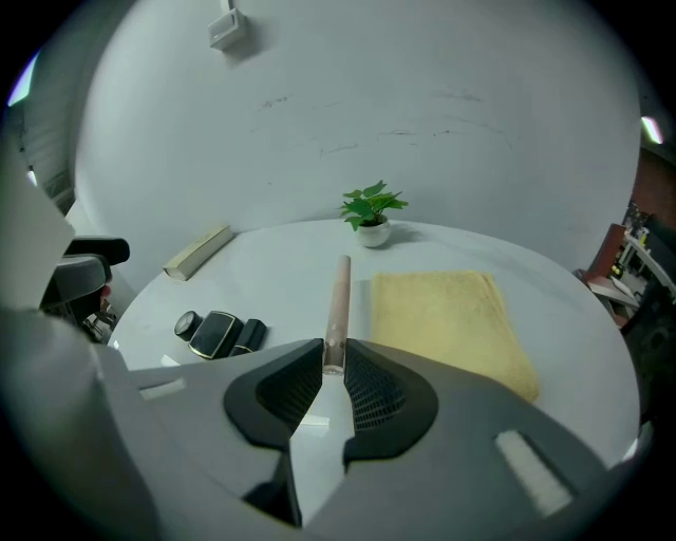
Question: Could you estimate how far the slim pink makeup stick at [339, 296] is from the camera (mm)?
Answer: About 143 millimetres.

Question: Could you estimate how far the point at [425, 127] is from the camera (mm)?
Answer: About 260 millimetres.

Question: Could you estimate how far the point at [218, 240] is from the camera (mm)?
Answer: About 423 millimetres.

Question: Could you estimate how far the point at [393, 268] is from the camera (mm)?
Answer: About 222 millimetres.

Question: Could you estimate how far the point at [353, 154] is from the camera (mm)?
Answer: About 324 millimetres.

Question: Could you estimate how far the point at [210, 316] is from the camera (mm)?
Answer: About 187 millimetres.

